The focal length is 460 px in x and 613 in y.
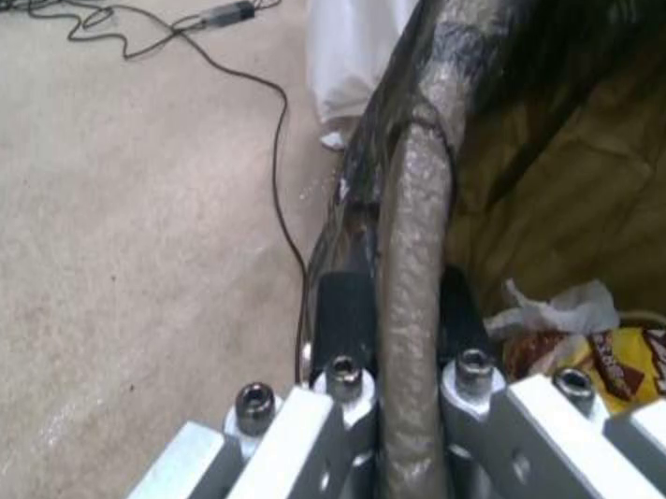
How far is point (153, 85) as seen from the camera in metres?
1.11

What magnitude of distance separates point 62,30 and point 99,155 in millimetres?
600

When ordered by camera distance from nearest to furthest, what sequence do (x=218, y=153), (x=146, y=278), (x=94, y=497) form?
(x=94, y=497), (x=146, y=278), (x=218, y=153)

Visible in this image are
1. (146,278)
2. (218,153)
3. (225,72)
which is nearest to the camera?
(146,278)

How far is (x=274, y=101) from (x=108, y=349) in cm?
60.1

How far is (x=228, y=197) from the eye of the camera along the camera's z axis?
83.4 centimetres

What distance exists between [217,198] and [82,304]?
0.850ft

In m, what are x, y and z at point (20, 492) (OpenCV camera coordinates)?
(-0.334, 0.195, 0.491)

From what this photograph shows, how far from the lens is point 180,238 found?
2.493 ft

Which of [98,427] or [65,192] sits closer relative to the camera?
[98,427]

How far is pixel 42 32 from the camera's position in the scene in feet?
4.28

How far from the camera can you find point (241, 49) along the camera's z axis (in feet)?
4.09

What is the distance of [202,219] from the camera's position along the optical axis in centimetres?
79.3

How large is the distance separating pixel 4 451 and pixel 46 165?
504mm

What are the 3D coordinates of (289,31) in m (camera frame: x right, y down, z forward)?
(-0.127, -0.484, 1.343)

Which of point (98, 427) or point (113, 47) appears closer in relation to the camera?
point (98, 427)

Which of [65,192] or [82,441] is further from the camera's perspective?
[65,192]

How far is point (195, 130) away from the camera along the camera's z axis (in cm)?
98.0

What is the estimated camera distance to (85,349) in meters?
0.62

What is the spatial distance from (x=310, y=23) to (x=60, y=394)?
511 millimetres

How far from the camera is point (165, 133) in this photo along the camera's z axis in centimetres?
97.2

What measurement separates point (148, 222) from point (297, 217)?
0.836 ft

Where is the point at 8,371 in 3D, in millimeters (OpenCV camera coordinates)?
(-416, 117, 590)
